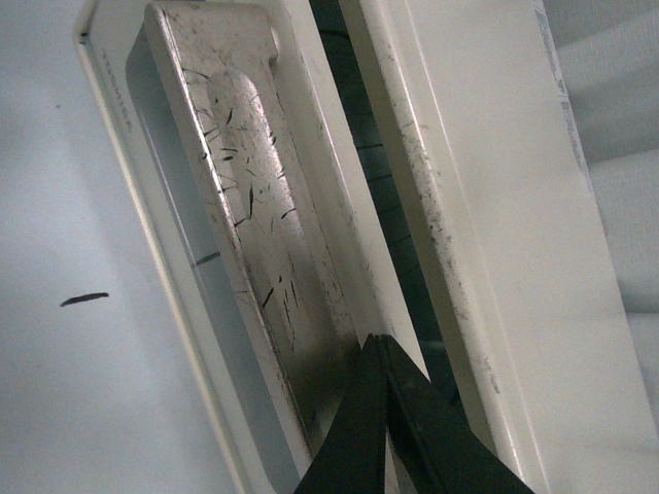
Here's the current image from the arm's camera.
The distance between the lens and pixel (546, 22) is 23.9 centimeters.
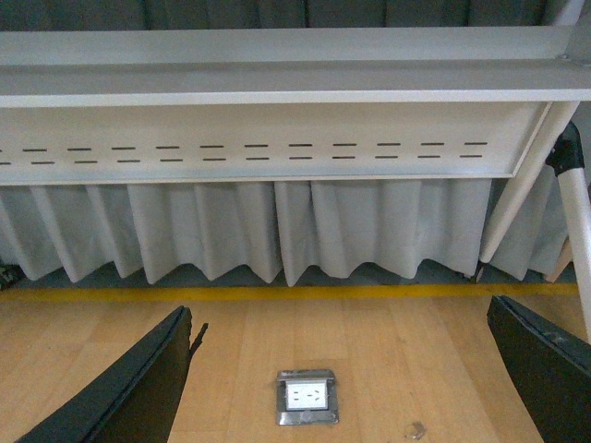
The distance between the lens and pixel (374, 260) is 95.6 centimeters.
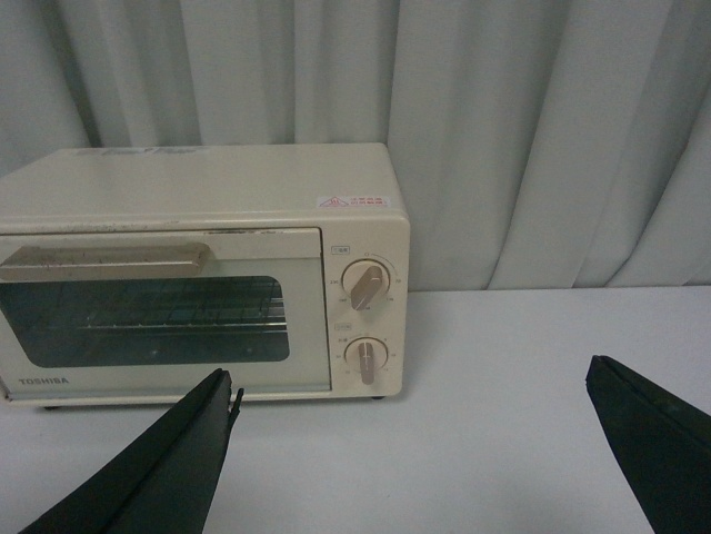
The distance between the lens and pixel (348, 401) is 43.2 centimeters.
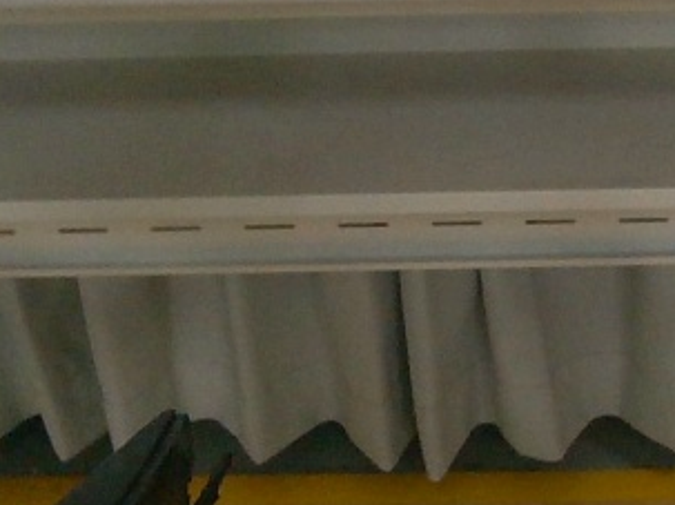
The distance between the lens and pixel (466, 443) is 96.8 centimeters.
